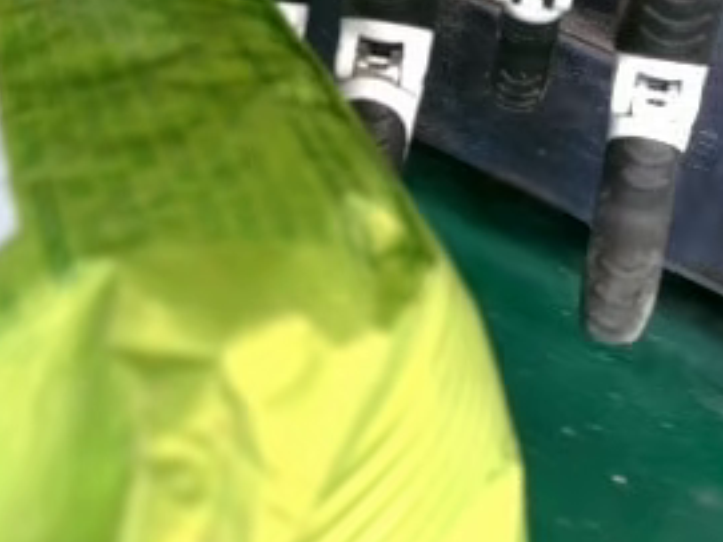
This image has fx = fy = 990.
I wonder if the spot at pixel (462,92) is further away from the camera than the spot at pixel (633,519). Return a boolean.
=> true
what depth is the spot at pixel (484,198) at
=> 226 mm
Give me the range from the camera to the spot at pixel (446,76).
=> 219 mm
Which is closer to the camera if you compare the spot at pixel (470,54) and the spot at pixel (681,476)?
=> the spot at pixel (681,476)
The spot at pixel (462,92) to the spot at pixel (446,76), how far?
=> 5 mm
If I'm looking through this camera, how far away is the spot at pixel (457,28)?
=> 216 mm
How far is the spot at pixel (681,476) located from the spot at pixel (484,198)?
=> 91 mm
